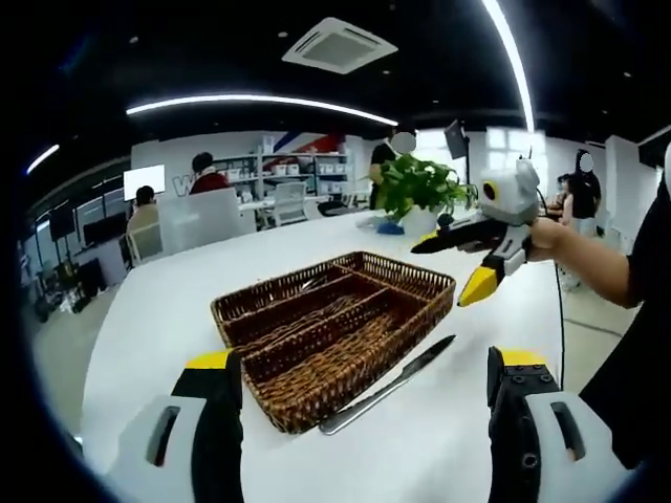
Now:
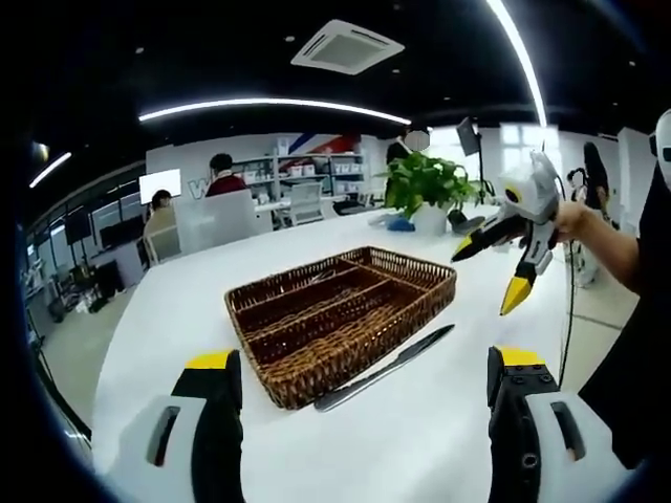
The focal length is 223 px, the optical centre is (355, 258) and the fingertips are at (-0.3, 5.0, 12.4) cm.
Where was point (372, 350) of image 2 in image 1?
[377, 366]
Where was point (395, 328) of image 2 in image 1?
[399, 342]
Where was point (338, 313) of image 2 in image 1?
[336, 325]
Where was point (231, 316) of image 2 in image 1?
[219, 329]
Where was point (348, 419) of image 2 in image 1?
[353, 437]
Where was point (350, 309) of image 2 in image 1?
[348, 320]
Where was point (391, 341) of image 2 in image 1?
[395, 355]
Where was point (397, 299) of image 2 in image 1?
[395, 308]
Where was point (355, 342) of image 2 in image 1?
[362, 360]
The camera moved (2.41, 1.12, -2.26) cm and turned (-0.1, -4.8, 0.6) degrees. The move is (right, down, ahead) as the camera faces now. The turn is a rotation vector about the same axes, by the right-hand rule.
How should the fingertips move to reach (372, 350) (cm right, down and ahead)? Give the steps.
In image 1: (377, 366)
Lens distortion: small
Corrected for the turn = (377, 366) rotated by (0.1, 4.8, -0.6) degrees = (397, 366)
Shift in x = 397 - 372 = 25 px
Pixels from centre = 397 - 355 = 42 px
Depth = (focal length * move right - pixels from centre * move ahead) / shift = (223 * 2.41 - 42 * (-2.26)) / 25 = (537.43 - (-94.92)) / 25 = 632.35 / 25 = 25.3 cm
Right of the camera ≈ 2.1 cm
Down from the camera ≈ 11.2 cm
From the fingertips = (right, down, depth) - fingertips = (2.1, 11.2, 25.3) - (-0.3, 5.0, 12.4) = (2.4, 6.2, 12.9) cm
If I closed now, would that point be between the fingertips? no
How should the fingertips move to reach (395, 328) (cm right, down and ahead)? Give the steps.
In image 1: (399, 342)
Lens distortion: small
Corrected for the turn = (399, 342) rotated by (0.1, 4.8, -0.6) degrees = (420, 343)
Shift in x = 420 - 395 = 25 px
Pixels from centre = 420 - 355 = 65 px
Depth = (focal length * move right - pixels from centre * move ahead) / shift = (223 * 2.41 - 65 * (-2.26)) / 25 = (537.43 - (-146.9)) / 25 = 684.33 / 25 = 27.4 cm
Right of the camera ≈ 5.2 cm
Down from the camera ≈ 9.1 cm
From the fingertips = (right, down, depth) - fingertips = (5.2, 9.1, 27.4) - (-0.3, 5.0, 12.4) = (5.5, 4.1, 15.0) cm
If I closed now, would that point be between the fingertips? no
